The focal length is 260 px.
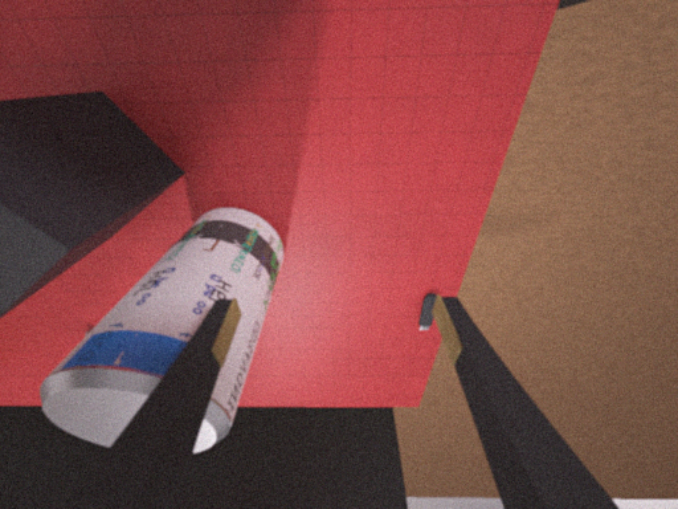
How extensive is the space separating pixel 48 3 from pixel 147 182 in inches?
3.36

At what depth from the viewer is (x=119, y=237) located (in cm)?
19.2

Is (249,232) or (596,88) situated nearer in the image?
(249,232)

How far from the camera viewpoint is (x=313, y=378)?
0.305m

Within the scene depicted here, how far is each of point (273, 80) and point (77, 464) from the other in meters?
0.806

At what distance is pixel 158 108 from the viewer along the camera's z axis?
142 millimetres

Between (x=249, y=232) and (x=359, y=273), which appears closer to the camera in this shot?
(x=249, y=232)

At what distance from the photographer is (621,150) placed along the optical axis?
0.840 m

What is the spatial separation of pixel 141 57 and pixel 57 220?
3.66 inches

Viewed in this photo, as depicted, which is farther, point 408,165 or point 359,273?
point 359,273

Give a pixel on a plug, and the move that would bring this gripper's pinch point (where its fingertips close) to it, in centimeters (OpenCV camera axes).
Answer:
[425, 312], offset (7.7, 3.2, 12.8)

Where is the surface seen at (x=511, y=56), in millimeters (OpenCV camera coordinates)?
(85, -98, 127)

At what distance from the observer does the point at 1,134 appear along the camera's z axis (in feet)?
0.301

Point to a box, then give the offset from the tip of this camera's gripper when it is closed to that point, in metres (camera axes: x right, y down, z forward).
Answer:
[69,184], offset (-0.107, -0.047, 0.004)

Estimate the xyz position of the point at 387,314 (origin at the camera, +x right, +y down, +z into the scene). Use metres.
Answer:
(0.045, 0.056, 0.238)

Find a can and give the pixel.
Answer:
(164, 325)

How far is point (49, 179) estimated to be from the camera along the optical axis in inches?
3.85

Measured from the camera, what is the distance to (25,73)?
0.133 m

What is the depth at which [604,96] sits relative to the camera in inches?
29.64
